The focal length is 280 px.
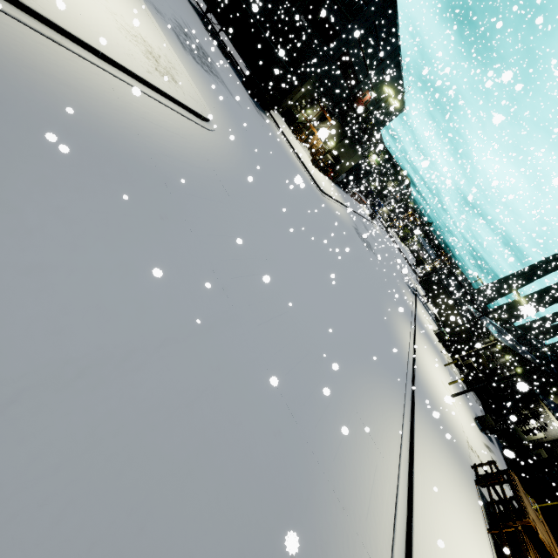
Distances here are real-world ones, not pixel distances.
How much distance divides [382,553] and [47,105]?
1180cm

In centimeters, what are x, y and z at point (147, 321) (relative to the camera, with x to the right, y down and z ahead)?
(-222, 72, 473)

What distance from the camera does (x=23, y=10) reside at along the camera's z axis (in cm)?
650

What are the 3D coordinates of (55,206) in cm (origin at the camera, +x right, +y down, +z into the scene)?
(-365, -119, 456)

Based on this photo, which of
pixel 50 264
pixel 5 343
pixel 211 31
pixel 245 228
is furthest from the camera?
pixel 211 31

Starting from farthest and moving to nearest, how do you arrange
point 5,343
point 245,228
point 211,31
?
point 211,31 > point 245,228 > point 5,343

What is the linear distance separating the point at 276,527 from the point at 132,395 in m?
3.19

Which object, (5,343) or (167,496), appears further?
(167,496)

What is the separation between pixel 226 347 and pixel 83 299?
273 cm

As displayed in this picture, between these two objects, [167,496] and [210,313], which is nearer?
[167,496]

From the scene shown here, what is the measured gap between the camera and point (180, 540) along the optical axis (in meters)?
3.44

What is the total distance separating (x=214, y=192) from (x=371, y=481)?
9.62 metres

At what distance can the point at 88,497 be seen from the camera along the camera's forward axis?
301cm

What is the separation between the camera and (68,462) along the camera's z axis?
119 inches

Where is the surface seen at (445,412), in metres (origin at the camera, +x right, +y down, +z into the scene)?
(10.02, 8.03, 16.75)

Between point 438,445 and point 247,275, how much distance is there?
11.8 m

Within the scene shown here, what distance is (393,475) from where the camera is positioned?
8.37 meters

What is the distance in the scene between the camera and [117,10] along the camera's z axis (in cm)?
1068

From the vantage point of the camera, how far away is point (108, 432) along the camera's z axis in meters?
3.47

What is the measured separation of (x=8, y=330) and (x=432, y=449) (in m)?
14.0

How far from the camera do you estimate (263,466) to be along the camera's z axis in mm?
4969

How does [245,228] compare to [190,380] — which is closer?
[190,380]

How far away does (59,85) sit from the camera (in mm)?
6227
